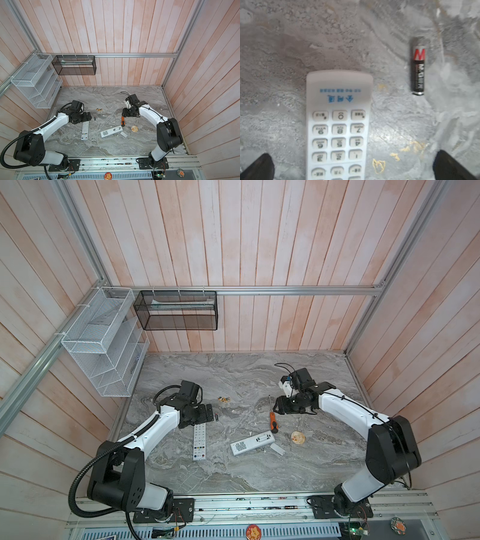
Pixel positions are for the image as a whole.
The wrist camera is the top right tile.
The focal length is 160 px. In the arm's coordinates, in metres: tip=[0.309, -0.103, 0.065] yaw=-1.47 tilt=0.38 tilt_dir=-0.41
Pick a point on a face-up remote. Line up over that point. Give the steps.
Face-up remote: pixel (338, 139)
Spot straight below the gripper: (343, 133)
Offset right in the picture ≈ -0.002 m
Offset up in the picture ≈ -0.005 m
Picture right, in the arm's axes = (cos(yaw), sin(yaw)) = (cos(-1.47), sin(-1.47)) = (0.101, -0.995)
Picture up, in the arm's axes = (-sin(yaw), cos(yaw)) = (0.995, 0.101)
Move = offset right × picture right + offset up × picture up = -0.002 × (0.101, -0.995) + (-0.005) × (0.995, 0.101) = (-0.005, 0.001) m
New position = tip + move = (0.309, -0.103) + (-0.005, 0.001) = (0.304, -0.102) m
Length of the move = √((-0.005)² + 0.001²) = 0.005 m
Lined up before moving (within 0.02 m)? 0.005 < 0.02, so yes
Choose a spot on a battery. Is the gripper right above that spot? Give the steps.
Battery: pixel (418, 68)
Spot straight below the gripper: (343, 133)
Offset right in the picture ≈ 0.069 m
Offset up in the picture ≈ 0.042 m
Picture right, in the arm's axes = (cos(yaw), sin(yaw)) = (cos(-1.47), sin(-1.47)) = (0.101, -0.995)
Picture up, in the arm's axes = (-sin(yaw), cos(yaw)) = (0.995, 0.101)
Move = offset right × picture right + offset up × picture up = 0.069 × (0.101, -0.995) + 0.042 × (0.995, 0.101) = (0.049, -0.064) m
New position = tip + move = (0.309, -0.103) + (0.049, -0.064) = (0.358, -0.167) m
Length of the move = √(0.049² + (-0.064)²) = 0.081 m
Lined up (within 0.02 m)? 0.081 ≥ 0.02, so no
